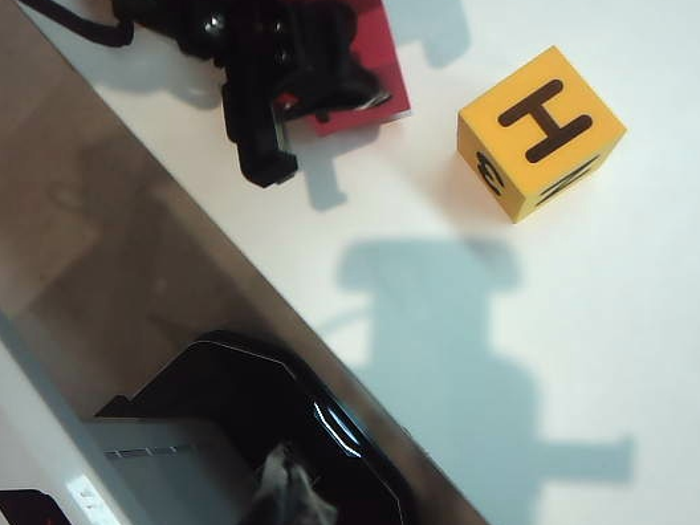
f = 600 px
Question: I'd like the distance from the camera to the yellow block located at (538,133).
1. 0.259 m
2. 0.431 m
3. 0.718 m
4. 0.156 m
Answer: 1

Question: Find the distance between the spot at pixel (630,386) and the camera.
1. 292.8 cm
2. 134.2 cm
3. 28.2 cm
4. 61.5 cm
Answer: 3

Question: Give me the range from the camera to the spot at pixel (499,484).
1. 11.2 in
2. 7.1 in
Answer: 1

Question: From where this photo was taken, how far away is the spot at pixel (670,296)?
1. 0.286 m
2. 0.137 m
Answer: 1

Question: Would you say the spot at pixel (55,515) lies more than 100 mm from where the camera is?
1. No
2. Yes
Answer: 2

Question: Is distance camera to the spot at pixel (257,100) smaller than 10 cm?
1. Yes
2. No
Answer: 2

